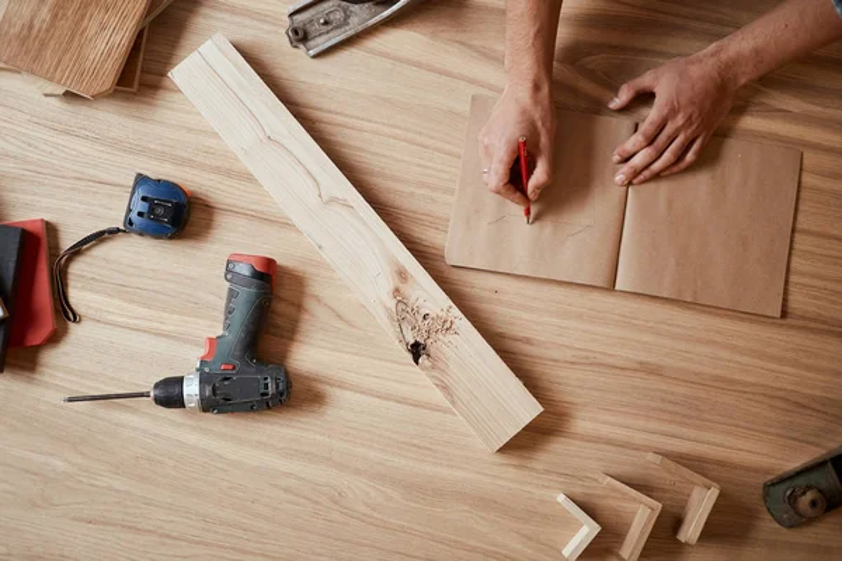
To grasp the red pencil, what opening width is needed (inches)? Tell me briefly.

Maybe 0.3 in.

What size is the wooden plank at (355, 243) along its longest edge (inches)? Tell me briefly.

22.8 in, roughly.

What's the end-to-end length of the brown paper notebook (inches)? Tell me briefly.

Best guess, 15.6 in.

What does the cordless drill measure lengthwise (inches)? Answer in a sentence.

That's around 7.7 in.

